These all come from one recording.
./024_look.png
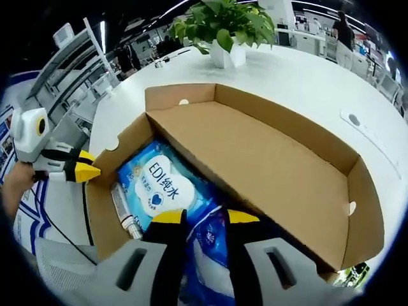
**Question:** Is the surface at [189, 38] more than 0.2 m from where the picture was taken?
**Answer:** Yes.

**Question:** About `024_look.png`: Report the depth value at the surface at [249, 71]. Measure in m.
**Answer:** 0.383 m.

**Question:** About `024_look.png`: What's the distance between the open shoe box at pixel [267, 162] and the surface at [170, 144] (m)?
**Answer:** 0.142 m.

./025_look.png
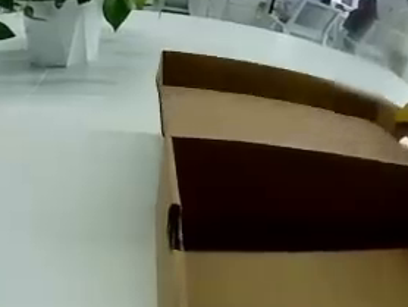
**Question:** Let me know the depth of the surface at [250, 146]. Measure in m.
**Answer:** 0.205 m.

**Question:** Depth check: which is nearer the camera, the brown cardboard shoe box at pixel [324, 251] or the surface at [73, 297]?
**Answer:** The surface at [73, 297].

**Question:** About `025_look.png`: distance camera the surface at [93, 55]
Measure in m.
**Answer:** 0.544 m.

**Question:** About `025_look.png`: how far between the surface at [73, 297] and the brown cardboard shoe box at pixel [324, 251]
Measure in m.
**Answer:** 0.208 m.

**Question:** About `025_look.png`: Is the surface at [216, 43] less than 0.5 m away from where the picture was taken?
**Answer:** No.

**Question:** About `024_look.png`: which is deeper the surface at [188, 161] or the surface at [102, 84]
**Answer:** The surface at [102, 84].

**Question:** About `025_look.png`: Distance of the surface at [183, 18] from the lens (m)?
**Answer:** 0.948 m.

